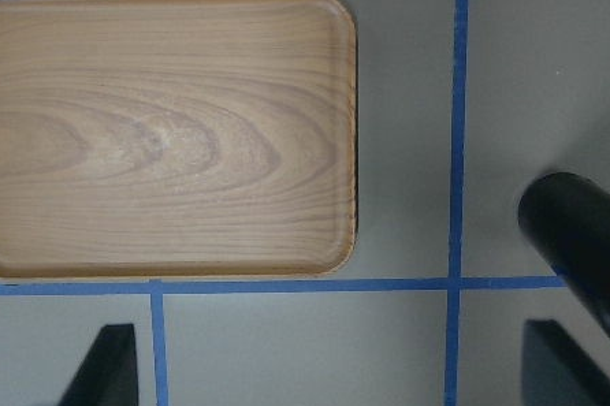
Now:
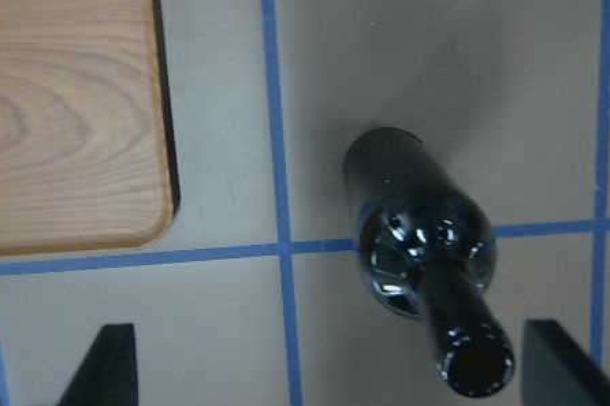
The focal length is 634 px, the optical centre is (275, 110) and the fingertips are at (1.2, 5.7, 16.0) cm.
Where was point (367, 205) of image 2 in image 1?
[596, 255]
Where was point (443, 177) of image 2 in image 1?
out of view
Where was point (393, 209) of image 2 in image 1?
out of view
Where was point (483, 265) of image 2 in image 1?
out of view
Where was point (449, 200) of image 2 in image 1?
out of view
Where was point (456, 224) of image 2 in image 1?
out of view
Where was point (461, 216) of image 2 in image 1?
out of view
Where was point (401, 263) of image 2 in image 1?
out of view
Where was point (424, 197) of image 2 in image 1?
out of view
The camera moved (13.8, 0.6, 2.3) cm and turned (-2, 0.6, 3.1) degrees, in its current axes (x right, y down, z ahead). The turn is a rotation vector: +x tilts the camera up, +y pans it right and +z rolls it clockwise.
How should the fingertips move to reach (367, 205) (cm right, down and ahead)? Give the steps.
In image 1: (596, 255)
Lens distortion: small
Without the rotation = (596, 255) rotated by (2, -0.6, -3.1) degrees = (592, 214)
Parallax in x = 592 − 367 = 225 px
Pixels from centre = 592 − 275 = 317 px
Depth = (focal length × move right − pixels from centre × move ahead) / parallax = (634 × 13.8 − 317 × 2.3) / 225 = (8749.2 − 729.1) / 225 = 8020.1 / 225 = 35.6 cm
Right of the camera = (x − centre x) × depth / focal length = (367 − 275) × 35.6 / 634 = 5.2 cm
Down from the camera = (y − centre y) × depth / focal length = (205 − 110) × 35.6 / 634 = 5.3 cm
Offset = (right, down, depth) − fingertips = (5.2, 5.3, 35.6) − (1.2, 5.7, 16.0) = (4.0, -0.4, 19.6) cm
If I closed now, would that point be between the fingertips? no
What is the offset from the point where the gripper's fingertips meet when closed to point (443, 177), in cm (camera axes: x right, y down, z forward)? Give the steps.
In image 1: out of view, so can't triangulate
Estimated depth ≈ 35.7 cm
Right of the camera = (x − centre x) × depth / focal length = (443 − 275) × 35.7 / 634 = 9.5 cm
Down from the camera = (y − centre y) × depth / focal length = (177 − 110) × 35.7 / 634 = 3.8 cm
Offset = (right, down, depth) − fingertips = (9.5, 3.8, 35.7) − (1.2, 5.7, 16.0) = (8.3, -1.9, 19.7) cm
If I closed now, would that point be between the fingertips? no
